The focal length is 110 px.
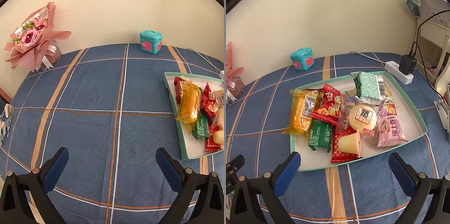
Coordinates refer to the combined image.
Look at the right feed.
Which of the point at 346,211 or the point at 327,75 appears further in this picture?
the point at 327,75

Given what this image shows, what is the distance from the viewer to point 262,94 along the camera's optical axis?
1.181 ft

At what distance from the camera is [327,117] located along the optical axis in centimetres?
19.5

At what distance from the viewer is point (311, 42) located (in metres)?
0.41

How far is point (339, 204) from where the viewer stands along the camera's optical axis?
0.14 metres

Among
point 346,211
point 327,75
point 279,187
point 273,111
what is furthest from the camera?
point 327,75

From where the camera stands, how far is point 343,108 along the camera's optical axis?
0.654ft

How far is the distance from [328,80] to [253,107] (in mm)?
316

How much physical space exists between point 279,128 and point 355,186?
0.23 m

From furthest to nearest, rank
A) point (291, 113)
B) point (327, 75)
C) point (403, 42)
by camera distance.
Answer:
point (403, 42)
point (327, 75)
point (291, 113)

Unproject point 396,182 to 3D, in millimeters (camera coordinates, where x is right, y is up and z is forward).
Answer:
(109, -132, 144)

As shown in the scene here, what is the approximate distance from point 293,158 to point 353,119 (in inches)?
4.54

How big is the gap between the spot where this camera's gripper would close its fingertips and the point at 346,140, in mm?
42

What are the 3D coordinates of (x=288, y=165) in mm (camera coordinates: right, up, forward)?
(-44, -45, 76)

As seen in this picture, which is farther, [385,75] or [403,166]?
[385,75]

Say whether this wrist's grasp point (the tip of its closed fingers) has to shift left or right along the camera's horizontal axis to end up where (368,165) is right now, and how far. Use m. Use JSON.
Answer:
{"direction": "right", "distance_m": 0.049}

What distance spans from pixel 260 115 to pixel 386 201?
1.374ft

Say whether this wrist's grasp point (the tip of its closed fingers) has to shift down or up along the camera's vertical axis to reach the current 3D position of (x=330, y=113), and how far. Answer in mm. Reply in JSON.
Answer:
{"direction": "up", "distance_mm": 46}

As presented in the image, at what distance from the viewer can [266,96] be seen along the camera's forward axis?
348 mm

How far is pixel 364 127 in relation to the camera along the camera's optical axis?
178 mm

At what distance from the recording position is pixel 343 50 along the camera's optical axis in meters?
0.46

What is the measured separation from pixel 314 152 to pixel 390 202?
18.3cm

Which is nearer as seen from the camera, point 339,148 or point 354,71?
point 339,148

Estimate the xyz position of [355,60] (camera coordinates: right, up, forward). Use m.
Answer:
(0.073, 0.220, 0.410)

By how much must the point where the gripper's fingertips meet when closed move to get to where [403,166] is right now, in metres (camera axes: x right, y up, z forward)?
(0.047, 0.002, -0.057)

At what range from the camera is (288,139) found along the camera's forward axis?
0.23 meters

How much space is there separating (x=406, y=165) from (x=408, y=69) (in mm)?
321
